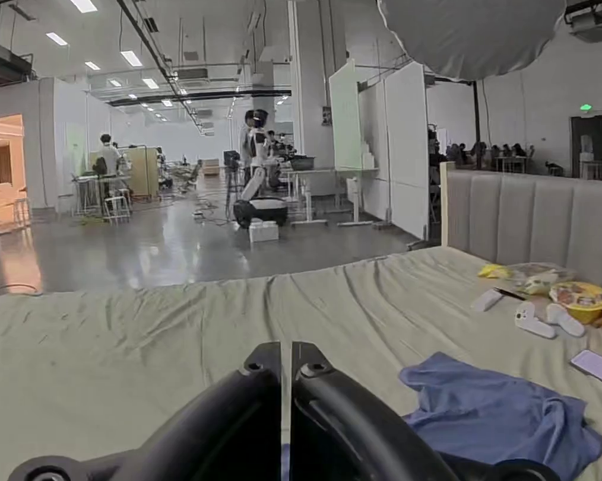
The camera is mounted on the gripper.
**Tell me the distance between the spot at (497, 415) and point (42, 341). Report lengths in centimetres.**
106 centimeters

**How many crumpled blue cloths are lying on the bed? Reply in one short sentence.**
There is one crumpled blue cloth on the bed.

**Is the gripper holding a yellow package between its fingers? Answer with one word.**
No

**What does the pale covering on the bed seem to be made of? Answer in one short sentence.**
It seems to be made of fabric.

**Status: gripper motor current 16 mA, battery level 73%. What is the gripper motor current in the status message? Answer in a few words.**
16 mA

